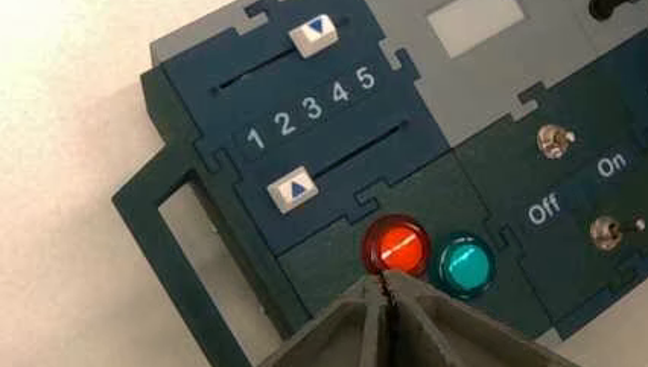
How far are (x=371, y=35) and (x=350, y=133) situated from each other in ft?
0.16

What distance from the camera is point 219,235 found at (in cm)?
36.6

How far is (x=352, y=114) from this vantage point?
1.001 ft

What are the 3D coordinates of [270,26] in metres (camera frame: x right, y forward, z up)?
(-0.024, 0.303, 0.072)

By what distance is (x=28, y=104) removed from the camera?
14.08 inches

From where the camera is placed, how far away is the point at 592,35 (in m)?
0.34

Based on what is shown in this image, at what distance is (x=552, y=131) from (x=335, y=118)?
112mm

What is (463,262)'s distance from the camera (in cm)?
30.0

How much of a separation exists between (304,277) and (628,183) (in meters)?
0.17

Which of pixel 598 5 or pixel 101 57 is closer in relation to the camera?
pixel 598 5

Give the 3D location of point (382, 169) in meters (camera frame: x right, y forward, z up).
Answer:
(0.027, 0.305, 0.006)

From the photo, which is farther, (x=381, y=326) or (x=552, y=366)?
(x=381, y=326)

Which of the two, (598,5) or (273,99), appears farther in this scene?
(598,5)

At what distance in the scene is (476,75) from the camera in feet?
1.06

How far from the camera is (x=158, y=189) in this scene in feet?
0.94

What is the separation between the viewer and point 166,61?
0.29m

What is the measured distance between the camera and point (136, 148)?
0.37m

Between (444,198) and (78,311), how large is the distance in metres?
0.20

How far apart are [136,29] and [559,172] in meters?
0.24

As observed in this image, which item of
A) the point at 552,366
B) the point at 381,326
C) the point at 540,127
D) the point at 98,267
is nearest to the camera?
the point at 552,366

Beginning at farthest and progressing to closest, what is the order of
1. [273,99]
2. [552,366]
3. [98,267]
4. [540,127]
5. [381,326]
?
[98,267]
[540,127]
[273,99]
[381,326]
[552,366]

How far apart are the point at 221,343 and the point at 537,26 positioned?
0.722 feet

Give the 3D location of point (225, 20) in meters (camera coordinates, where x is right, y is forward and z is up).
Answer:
(-0.044, 0.299, 0.073)
